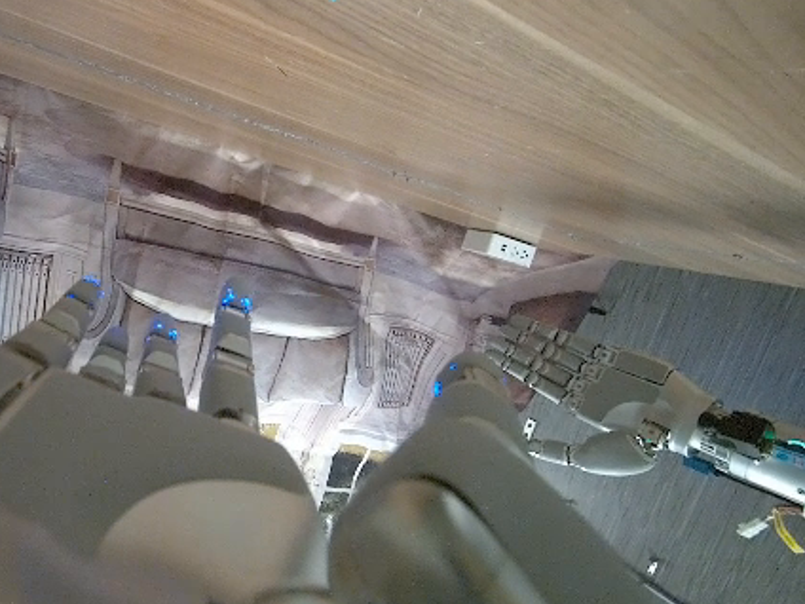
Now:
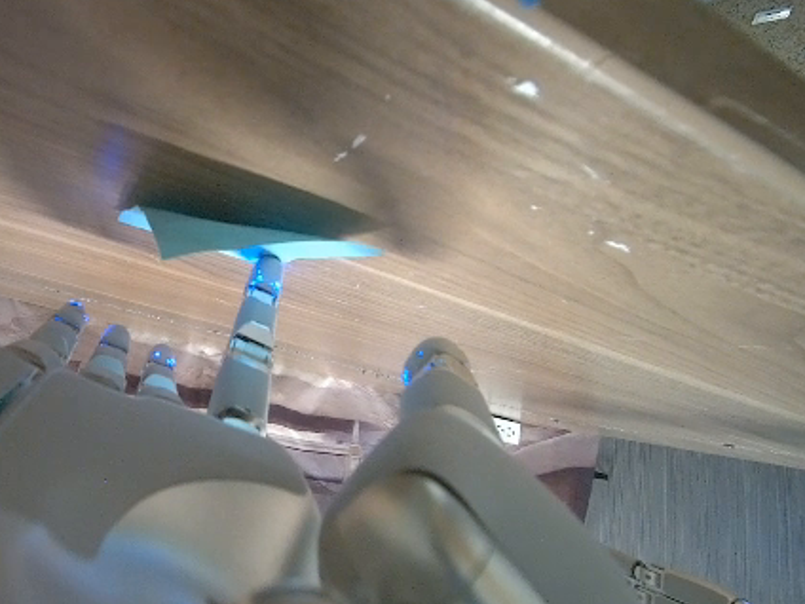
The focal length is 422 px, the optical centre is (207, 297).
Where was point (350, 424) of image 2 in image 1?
[369, 239]
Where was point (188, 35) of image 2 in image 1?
out of view
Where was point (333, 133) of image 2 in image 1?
out of view
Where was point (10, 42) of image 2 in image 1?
out of view
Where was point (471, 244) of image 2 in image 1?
out of view
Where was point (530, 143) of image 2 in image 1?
out of view
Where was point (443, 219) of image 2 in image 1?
out of view
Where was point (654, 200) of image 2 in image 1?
out of view
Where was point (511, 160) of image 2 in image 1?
out of view
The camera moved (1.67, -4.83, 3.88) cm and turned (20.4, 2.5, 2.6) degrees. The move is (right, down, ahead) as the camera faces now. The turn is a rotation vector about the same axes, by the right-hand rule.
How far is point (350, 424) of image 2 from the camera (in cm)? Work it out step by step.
Match in image 1: (369, 239)
Lens distortion: small, but non-square pixels can throw off triangulation
Depth by eye ≈ 89.6 cm
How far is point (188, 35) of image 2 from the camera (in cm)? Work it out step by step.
Match in image 1: out of view, so can't triangulate
Depth by eye ≈ 7.8 cm
